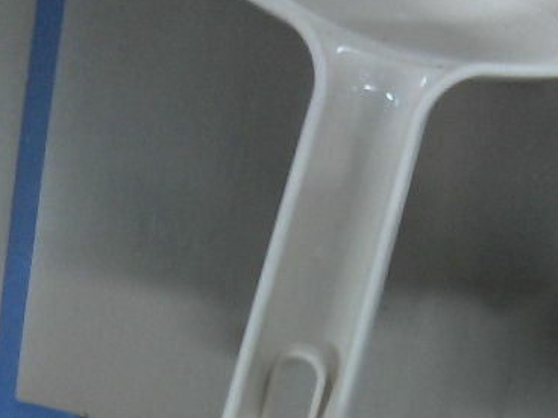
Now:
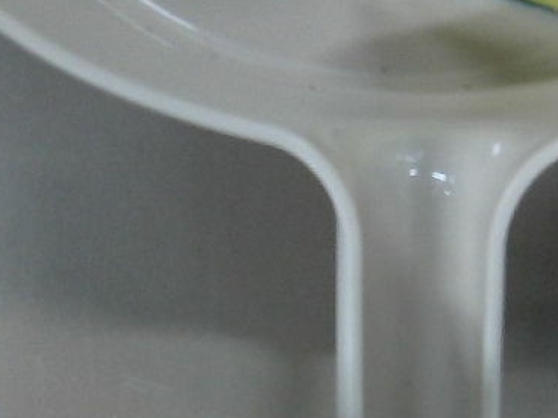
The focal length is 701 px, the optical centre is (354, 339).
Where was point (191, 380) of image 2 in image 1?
[205, 243]
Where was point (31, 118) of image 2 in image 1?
[133, 17]
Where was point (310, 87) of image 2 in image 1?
[343, 24]
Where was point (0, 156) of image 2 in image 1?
[103, 40]
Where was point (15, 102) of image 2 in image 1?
[125, 2]
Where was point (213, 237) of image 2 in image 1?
[247, 131]
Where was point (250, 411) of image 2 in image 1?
[246, 278]
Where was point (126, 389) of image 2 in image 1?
[152, 241]
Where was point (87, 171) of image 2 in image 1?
[164, 63]
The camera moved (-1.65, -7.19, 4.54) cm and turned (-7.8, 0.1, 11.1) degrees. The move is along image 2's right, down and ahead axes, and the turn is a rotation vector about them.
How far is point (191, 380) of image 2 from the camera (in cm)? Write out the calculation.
Match in image 1: (205, 243)
Lens distortion: small
Without the rotation = (205, 243) rotated by (7.8, -0.1, -11.1) degrees = (174, 176)
Shift in y = 176 - 380 = -204 px
Pixels from centre = 176 - 339 = -163 px
Depth = (focal length × move down - pixels from centre × move ahead) / shift = (701 × (-7.19) - (-163) × 4.54) / (-204) = (-5040.19 - (-740.02)) / (-204) = -4300.17 / (-204) = 21.1 cm
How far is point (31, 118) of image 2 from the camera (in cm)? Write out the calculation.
Match in image 1: (133, 17)
Lens distortion: small
Without the rotation = (133, 17) rotated by (7.8, -0.1, -11.1) degrees = (44, -52)
Shift in y = -52 - 118 = -170 px
Pixels from centre = -52 - 339 = -391 px
Depth = (focal length × move down - pixels from centre × move ahead) / shift = (701 × (-7.19) - (-391) × 4.54) / (-170) = (-5040.19 - (-1775.14)) / (-170) = -3265.05 / (-170) = 19.2 cm
